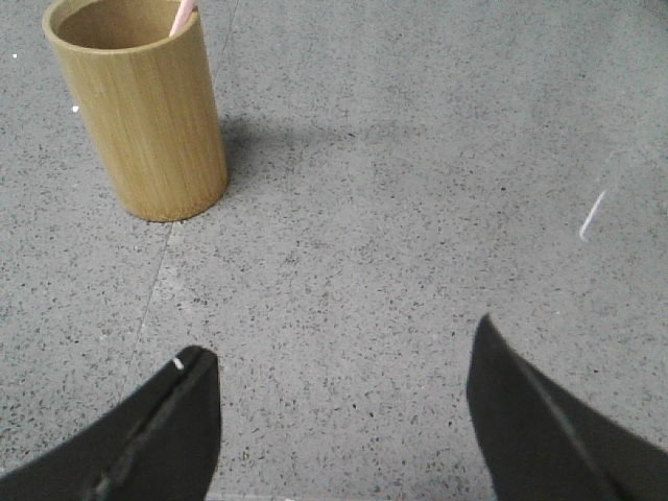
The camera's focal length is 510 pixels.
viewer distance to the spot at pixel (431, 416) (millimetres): 277
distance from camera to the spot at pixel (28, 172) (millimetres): 388
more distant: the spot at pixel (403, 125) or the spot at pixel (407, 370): spot at pixel (403, 125)
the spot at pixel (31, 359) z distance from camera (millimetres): 295
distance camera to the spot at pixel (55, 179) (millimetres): 385
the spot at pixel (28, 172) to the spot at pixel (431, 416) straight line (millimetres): 335
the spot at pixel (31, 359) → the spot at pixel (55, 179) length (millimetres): 148
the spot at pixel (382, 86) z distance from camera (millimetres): 463
